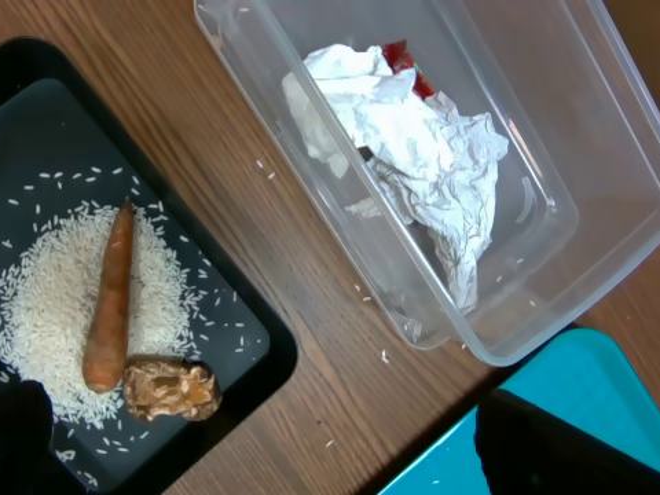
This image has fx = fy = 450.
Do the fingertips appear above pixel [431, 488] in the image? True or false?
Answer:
true
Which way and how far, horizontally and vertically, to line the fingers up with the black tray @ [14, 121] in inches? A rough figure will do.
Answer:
left by 7 in; up by 1 in
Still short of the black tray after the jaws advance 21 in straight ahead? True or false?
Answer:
false
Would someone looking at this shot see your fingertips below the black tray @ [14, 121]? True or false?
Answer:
true
